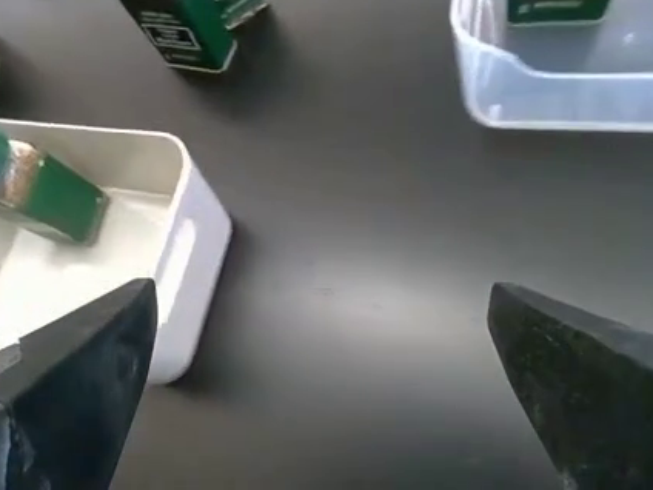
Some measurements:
Is the white tray @ (3, 281) beyond where the jaws end up after a 300 millimeters advance along their pointing direction?
no

Determine if the end effector, advanced 70 millimeters along its pointing direction, would still be short of the green-lidded spice jar @ (3, 174).
yes

In the left-right direction, how far is the green-lidded spice jar @ (3, 174) from the fingers? Roughly is fine.
left 168 millimeters

Looking at this frame, should the TCP go left to align with the white tray @ (3, 281)?
yes

